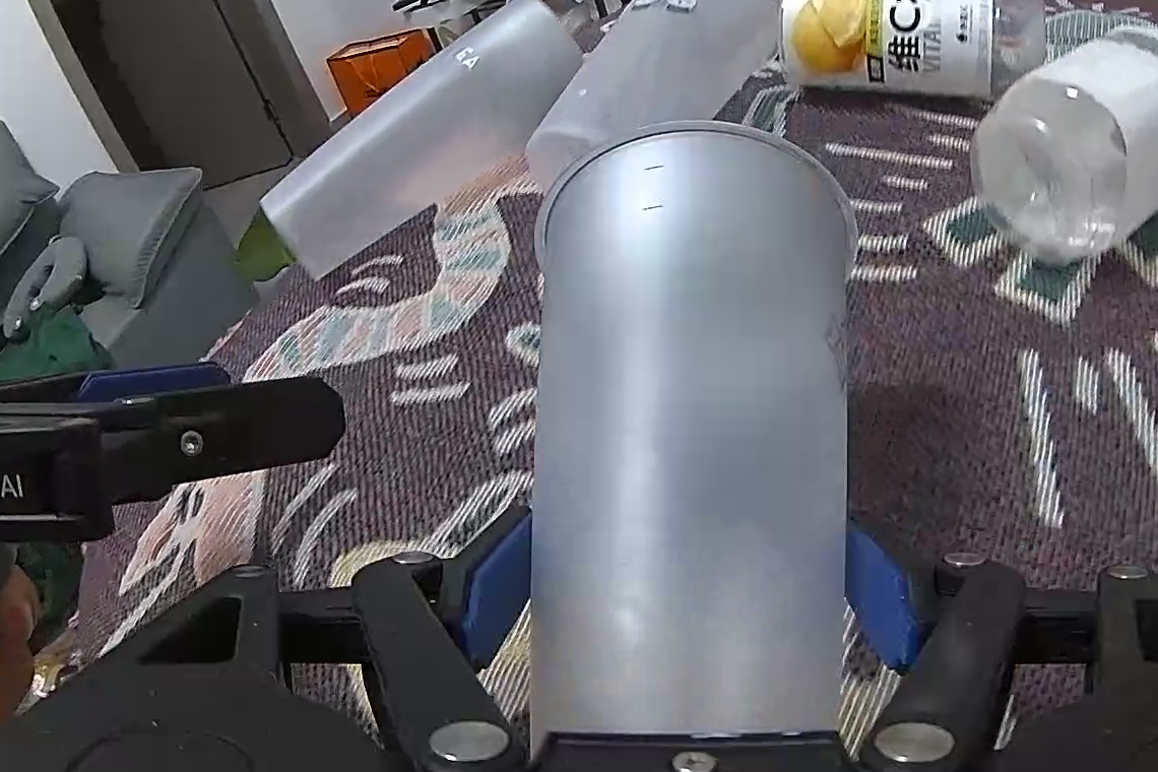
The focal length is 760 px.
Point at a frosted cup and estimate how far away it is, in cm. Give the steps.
Pixel: (694, 403)
Opposite edges: (537, 434), (846, 440)
Size in the image = √((846 - 537)² + (440 - 434)²) = 309 px
Actual size ≈ 5.2 cm
Depth = focal length × actual size / size in the image = 760 × 5.2 / 309 = 12.8 cm
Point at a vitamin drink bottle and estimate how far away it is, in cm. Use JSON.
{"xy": [907, 33], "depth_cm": 31.3}
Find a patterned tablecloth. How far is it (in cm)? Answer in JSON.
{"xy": [1131, 444], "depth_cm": 19.1}
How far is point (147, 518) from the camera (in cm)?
26.5
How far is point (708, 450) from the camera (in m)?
0.11
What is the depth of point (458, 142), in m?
0.37
